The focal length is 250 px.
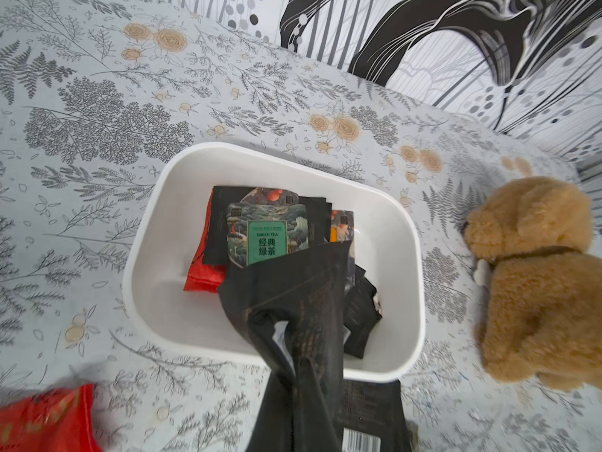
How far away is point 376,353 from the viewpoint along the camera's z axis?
24.5cm

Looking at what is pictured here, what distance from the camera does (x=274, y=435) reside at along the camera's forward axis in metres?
0.060

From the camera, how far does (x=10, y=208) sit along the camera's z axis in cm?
20.9

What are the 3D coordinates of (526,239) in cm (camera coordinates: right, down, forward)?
(26.1, 1.5, 30.9)

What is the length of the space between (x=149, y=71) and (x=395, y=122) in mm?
352

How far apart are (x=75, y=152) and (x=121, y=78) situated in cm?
10.2

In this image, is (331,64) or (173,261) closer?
(173,261)

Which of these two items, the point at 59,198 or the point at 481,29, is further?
the point at 481,29

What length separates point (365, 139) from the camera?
37.9 cm

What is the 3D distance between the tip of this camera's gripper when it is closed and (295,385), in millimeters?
18

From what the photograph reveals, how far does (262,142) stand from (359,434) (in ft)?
0.997

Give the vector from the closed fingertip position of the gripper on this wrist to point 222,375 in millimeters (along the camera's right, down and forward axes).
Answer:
(-65, 73, 126)

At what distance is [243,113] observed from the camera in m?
0.324

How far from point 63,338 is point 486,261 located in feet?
1.551

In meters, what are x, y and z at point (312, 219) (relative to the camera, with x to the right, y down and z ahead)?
(0.011, -0.006, 0.259)

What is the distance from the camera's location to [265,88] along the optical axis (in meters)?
0.350

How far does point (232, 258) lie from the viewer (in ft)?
0.726

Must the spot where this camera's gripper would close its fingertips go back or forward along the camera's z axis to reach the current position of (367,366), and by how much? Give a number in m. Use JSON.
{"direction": "forward", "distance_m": 0.129}

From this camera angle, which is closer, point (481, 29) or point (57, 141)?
point (57, 141)

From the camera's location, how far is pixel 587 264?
0.275 meters

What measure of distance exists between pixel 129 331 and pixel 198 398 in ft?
0.261

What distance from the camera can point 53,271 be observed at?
20.5 centimetres

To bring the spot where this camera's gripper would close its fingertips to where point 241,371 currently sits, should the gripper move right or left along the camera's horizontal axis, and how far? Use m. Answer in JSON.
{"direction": "left", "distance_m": 0.049}

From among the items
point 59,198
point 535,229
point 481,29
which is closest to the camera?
point 59,198

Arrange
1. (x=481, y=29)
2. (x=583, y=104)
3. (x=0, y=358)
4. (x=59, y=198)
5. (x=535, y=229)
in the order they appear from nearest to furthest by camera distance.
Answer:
1. (x=0, y=358)
2. (x=59, y=198)
3. (x=535, y=229)
4. (x=481, y=29)
5. (x=583, y=104)

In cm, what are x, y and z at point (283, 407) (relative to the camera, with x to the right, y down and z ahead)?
(-0.5, 4.6, 6.9)
